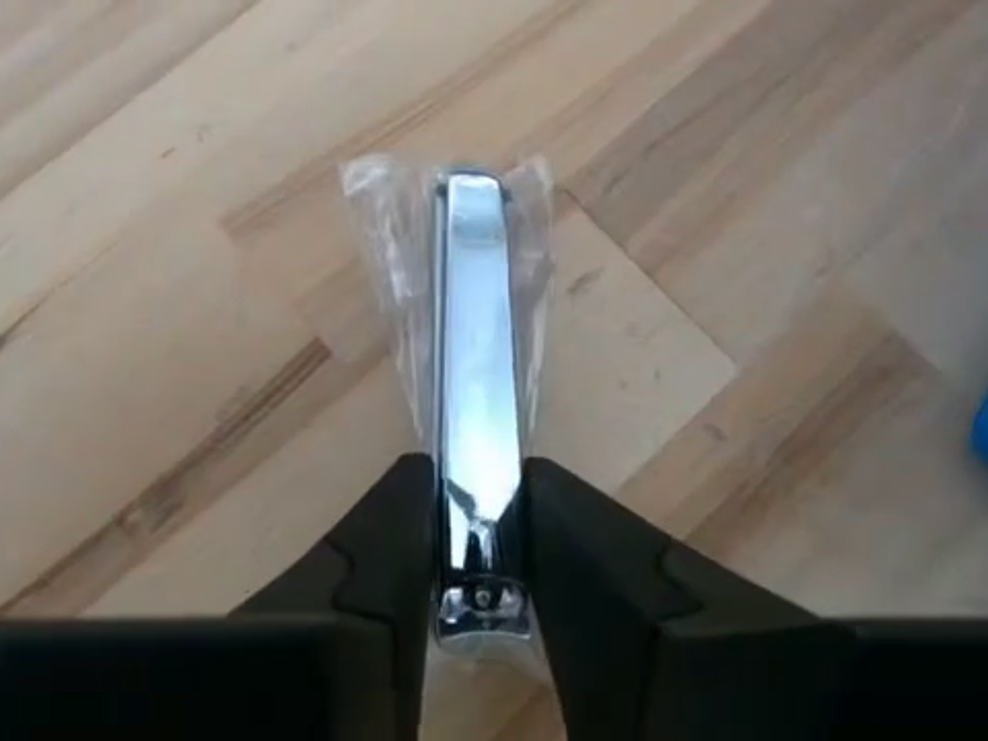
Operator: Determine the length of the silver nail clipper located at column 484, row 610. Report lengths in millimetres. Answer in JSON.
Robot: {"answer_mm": 75}
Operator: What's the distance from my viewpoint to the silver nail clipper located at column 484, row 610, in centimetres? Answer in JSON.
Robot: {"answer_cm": 9.3}
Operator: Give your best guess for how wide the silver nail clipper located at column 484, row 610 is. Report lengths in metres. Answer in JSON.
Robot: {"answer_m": 0.012}
